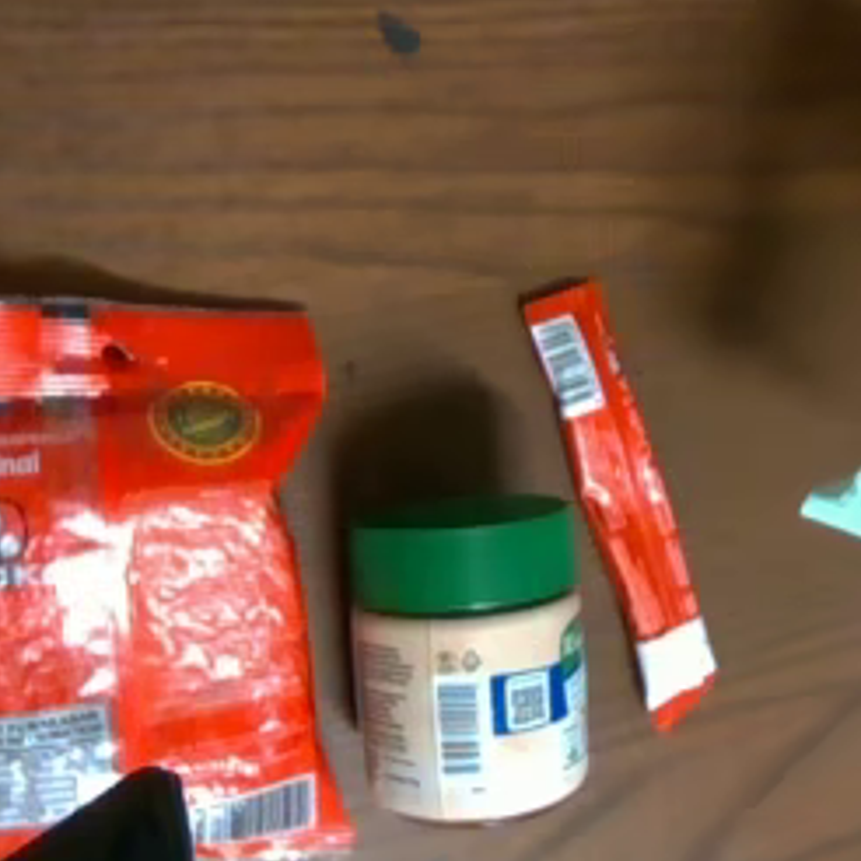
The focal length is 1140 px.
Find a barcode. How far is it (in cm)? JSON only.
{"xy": [558, 341], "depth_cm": 37.8}
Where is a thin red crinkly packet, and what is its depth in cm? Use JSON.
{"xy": [99, 425], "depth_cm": 29.5}
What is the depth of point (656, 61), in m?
0.397
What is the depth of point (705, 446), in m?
0.413
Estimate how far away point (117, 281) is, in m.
0.322
